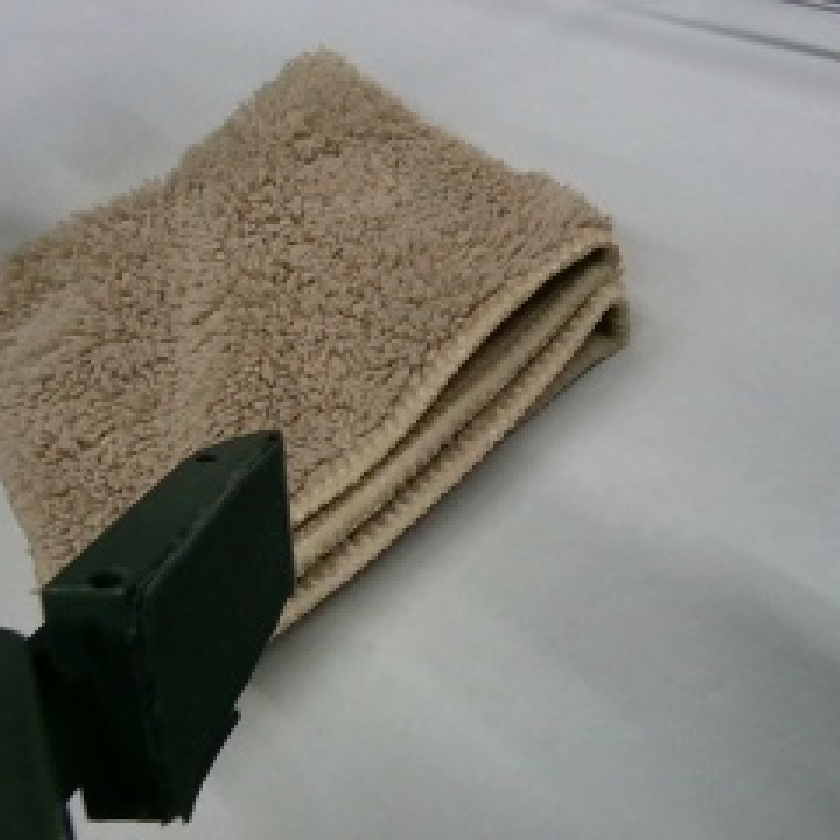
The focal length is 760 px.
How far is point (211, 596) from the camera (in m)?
0.07
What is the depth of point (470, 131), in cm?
21.4
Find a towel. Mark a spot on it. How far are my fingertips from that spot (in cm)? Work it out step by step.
Where the fingertips would meet: pixel (573, 463), depth ~ 11.2 cm
Towel: pixel (348, 288), depth ~ 16.4 cm
Ahead = object depth - fingertip depth = 16.4 - 11.2 = 5.2 cm
Right of the fingertips ~ -4.4 cm
Down from the fingertips ~ -3.5 cm
Straight-line distance = sqrt(ahead**2 + right**2 + down**2) = sqrt(5.2**2 + (-4.4)**2 + (-3.5)**2) = 7.7 cm
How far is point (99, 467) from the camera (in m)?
0.15
